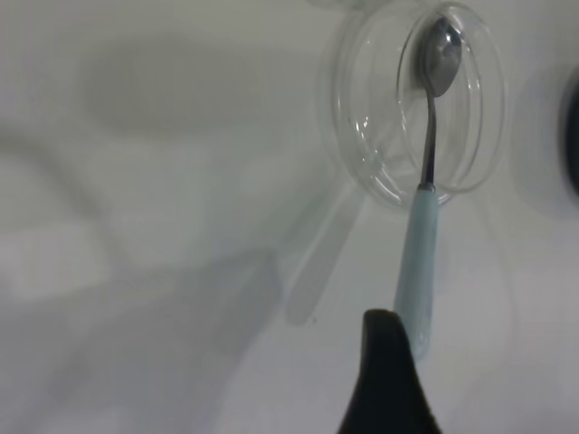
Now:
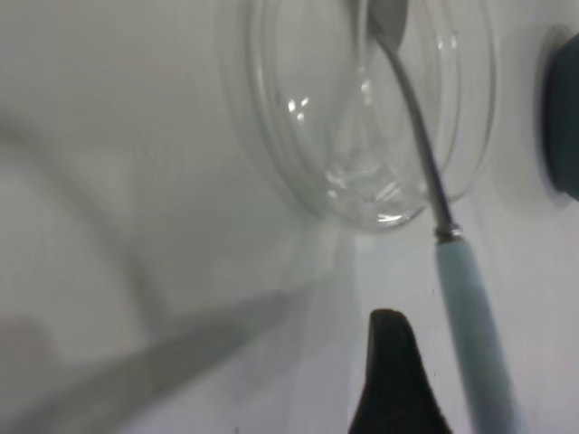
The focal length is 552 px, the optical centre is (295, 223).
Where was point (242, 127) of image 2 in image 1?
[325, 135]
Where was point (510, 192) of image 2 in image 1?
[526, 197]
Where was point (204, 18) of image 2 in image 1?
[308, 71]
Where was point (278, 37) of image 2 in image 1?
[351, 81]
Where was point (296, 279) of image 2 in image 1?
[352, 234]
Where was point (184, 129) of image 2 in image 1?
[292, 134]
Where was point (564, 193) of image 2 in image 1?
out of view
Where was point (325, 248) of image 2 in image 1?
[373, 217]
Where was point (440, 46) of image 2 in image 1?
[469, 87]
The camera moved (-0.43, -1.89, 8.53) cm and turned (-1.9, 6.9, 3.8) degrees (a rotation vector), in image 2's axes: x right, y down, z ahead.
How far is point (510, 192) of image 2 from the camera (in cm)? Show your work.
In image 1: (526, 197)
Lens distortion: small
Without the rotation = (526, 197) rotated by (1.9, -6.9, -3.8) degrees = (449, 168)
Parallax in x = 449 - 510 = -61 px
Pixels from centre = 449 - 295 = 154 px
Depth = (focal length * move right - pixels from centre * move ahead) / parallax = (552 * (-0.43) - 154 * 8.53) / (-61) = (-237.36 - 1313.62) / (-61) = -1550.98 / (-61) = 25.4 cm
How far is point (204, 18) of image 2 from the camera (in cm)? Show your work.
In image 1: (308, 71)
Lens distortion: small
Without the rotation = (308, 71) rotated by (1.9, -6.9, -3.8) degrees = (230, 52)
Parallax in y = 52 - 18 = 34 px
Pixels from centre = 52 - 223 = -171 px
Depth = (focal length * move down - pixels from centre * move ahead) / parallax = (552 * (-1.89) - (-171) * 8.53) / 34 = (-1043.28 - (-1458.63)) / 34 = 415.35 / 34 = 12.2 cm
